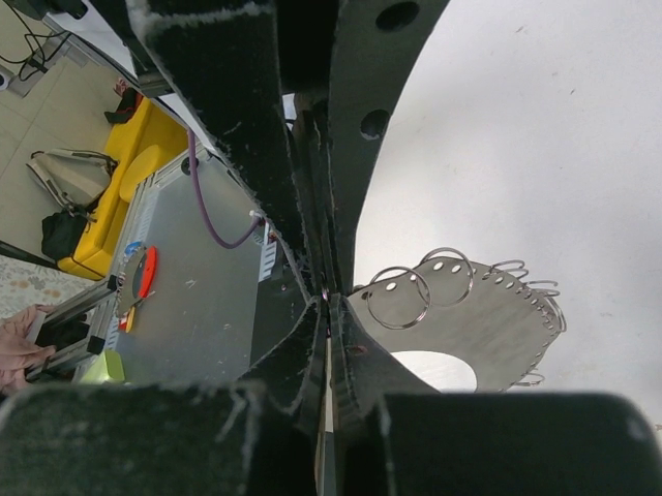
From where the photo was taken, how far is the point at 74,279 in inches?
99.38

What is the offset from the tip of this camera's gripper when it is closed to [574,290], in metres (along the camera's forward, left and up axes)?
(0.188, -0.186, -0.014)

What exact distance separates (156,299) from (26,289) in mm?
2067

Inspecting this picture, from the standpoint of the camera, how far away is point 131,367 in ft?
2.233

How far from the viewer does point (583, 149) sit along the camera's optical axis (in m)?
0.389

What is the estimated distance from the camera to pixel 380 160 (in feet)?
1.810

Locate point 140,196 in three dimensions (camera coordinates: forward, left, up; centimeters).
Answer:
(100.8, 43.0, 11.6)

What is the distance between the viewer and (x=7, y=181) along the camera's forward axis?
97.57 inches

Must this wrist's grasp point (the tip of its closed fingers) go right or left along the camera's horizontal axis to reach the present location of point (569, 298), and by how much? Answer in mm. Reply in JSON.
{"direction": "right", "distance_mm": 182}

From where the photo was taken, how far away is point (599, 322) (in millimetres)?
316

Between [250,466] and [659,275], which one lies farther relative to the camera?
[659,275]

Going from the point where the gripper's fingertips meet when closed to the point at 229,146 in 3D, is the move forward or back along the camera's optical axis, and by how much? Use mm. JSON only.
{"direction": "back", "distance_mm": 48}

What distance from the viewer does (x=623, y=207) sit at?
34.5 cm

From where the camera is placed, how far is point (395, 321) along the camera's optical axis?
6.72 inches

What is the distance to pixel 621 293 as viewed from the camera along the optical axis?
1.038 ft

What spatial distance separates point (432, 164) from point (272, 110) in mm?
423

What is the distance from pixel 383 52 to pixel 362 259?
40.4 cm

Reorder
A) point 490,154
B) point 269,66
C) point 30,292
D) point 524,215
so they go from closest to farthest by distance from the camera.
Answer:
point 269,66, point 524,215, point 490,154, point 30,292

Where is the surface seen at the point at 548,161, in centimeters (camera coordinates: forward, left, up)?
(40.6, -19.9, 7.9)

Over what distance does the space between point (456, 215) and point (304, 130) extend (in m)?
0.355

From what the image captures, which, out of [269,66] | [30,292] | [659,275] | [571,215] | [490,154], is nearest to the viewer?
[269,66]

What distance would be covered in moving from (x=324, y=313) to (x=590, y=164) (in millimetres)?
351

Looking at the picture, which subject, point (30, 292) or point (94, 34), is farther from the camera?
point (30, 292)

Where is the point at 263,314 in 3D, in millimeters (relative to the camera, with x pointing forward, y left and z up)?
(546, 83, -82)

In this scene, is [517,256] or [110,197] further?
[110,197]

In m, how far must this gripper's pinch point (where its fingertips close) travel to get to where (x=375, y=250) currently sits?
0.339
